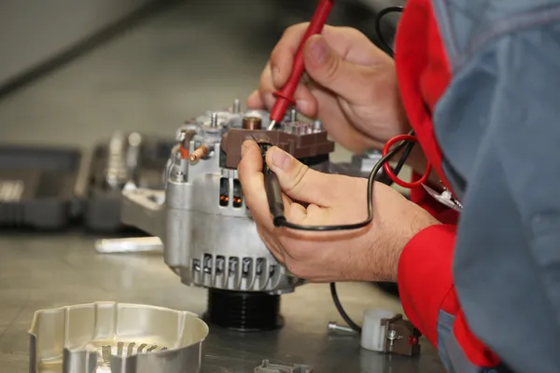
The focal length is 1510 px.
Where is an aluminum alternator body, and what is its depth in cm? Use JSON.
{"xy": [217, 205], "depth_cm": 100.4}
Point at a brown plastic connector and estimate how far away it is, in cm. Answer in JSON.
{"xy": [277, 140], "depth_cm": 100.4}
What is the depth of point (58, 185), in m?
1.415
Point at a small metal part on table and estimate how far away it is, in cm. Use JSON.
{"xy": [129, 245], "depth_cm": 124.3}
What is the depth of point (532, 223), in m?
0.771
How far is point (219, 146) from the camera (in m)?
1.011
